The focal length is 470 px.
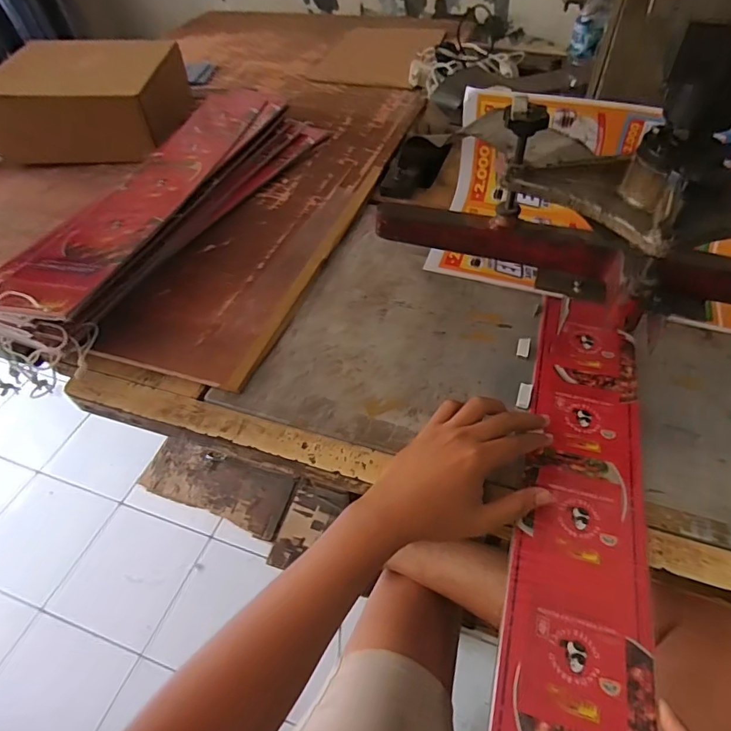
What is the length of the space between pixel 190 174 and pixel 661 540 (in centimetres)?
71.6

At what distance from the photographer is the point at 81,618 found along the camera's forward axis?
1231mm

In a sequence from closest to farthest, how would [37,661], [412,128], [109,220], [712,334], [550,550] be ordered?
[550,550], [712,334], [109,220], [412,128], [37,661]

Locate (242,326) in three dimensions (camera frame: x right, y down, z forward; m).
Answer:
(-0.142, -0.045, 0.557)

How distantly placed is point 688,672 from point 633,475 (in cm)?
16.4

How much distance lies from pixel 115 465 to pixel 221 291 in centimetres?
131.4

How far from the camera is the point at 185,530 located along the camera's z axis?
136.0 centimetres

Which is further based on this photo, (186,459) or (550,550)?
(186,459)

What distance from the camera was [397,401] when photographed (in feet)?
1.593

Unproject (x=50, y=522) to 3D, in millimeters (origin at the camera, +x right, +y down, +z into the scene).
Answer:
(-917, 463, 1414)

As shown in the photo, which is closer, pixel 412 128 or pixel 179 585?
pixel 412 128

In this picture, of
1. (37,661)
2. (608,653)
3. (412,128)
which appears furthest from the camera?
(37,661)

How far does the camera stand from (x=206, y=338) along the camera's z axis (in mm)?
546

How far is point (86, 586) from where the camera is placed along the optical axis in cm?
129.2

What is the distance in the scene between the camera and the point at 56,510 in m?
1.424

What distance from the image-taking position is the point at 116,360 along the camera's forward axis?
0.540 m

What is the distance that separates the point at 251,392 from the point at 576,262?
350 mm

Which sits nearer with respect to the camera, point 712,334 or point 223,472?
point 712,334

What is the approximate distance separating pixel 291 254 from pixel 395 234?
19.3 cm

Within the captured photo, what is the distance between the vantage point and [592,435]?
1.453 feet

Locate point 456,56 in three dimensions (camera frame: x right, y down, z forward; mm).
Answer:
(177, -594, 913)

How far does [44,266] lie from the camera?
540mm

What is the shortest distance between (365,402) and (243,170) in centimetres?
46.7
